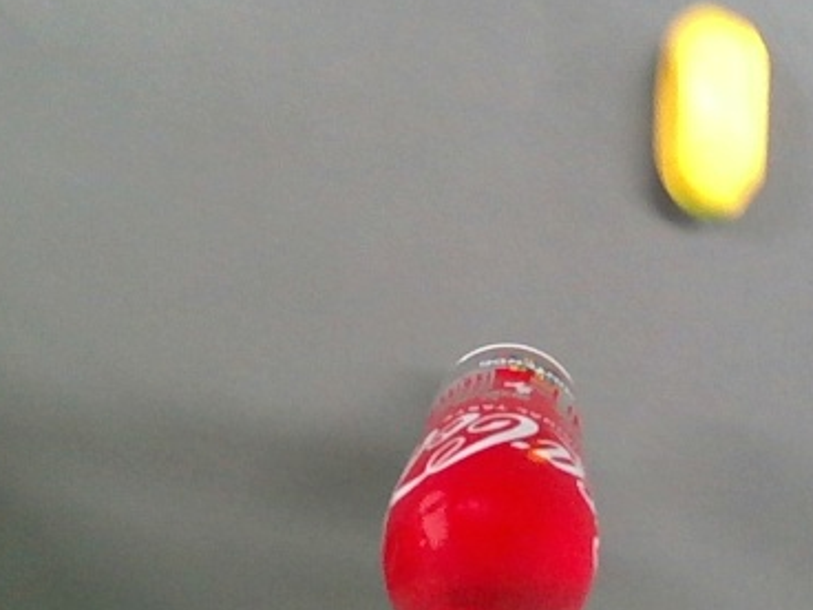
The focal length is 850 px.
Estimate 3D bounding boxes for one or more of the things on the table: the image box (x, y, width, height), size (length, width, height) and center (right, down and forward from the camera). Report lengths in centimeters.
yellow oblong object: [654, 4, 117, 215]; [9.1, 4.4, 4.8]; [12.9, -8.4, 35.9] cm

